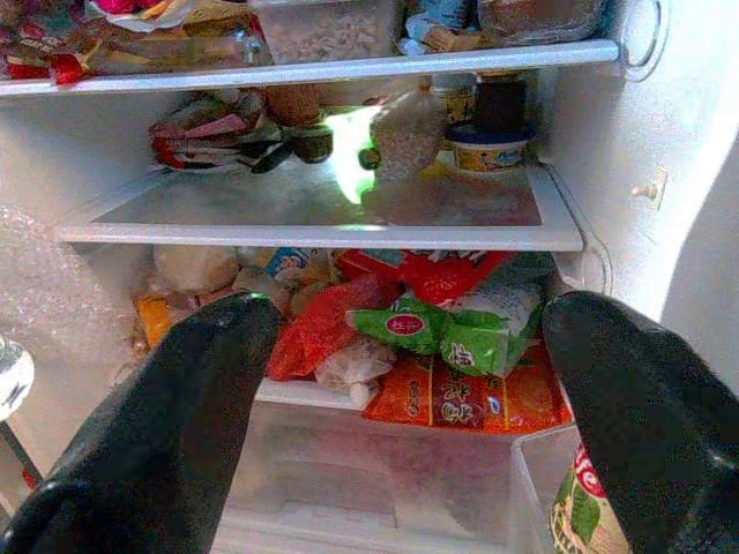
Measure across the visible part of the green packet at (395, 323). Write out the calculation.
Actual span ~ 5.8 cm
Edge pixels: (388, 343), (406, 295)
Span in pixels = sqrt((406 - 388)**2 + (343 - 295)**2) = 51 px
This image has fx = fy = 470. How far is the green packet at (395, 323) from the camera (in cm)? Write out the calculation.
Depth = focal length * actual span / span in pixels = 470 * 5.8 / 51 = 53.5 cm
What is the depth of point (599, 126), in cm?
37.5
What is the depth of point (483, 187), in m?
0.54
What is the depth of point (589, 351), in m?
0.09
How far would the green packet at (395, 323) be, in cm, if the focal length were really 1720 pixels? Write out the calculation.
Depth = focal length * actual span / span in pixels = 1720 * 5.8 / 51 = 195.6 cm
